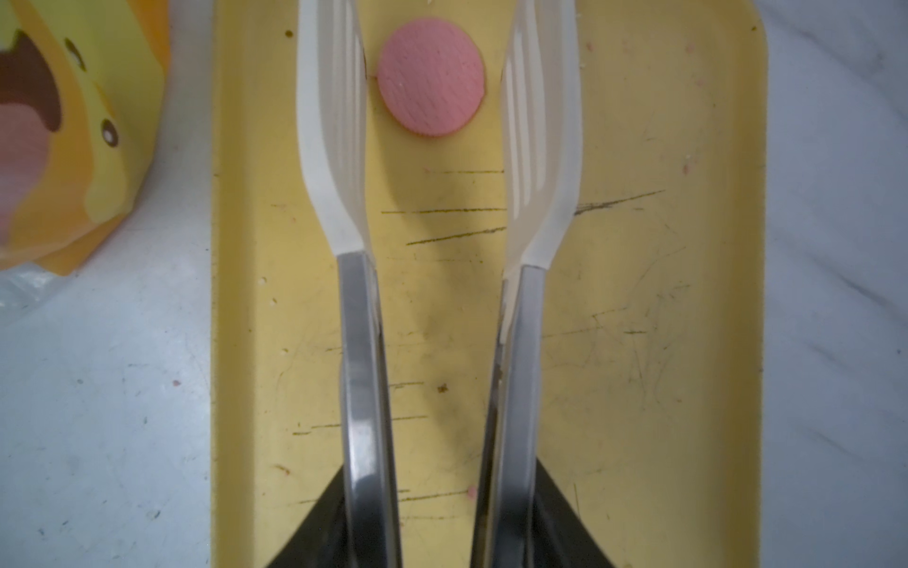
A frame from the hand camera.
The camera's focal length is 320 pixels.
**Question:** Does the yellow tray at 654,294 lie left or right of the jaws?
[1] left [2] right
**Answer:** 2

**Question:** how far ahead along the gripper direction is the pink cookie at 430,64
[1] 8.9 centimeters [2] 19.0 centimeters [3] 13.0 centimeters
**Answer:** 1

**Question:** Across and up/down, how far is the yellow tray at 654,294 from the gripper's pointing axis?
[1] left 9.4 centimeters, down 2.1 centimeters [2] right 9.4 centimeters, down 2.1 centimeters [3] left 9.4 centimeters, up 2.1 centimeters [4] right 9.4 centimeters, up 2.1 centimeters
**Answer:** 4

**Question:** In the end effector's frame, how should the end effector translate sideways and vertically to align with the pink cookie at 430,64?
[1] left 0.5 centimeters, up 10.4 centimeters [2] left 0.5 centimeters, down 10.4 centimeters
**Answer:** 1

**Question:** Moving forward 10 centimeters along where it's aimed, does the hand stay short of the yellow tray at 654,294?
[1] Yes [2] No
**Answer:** 2

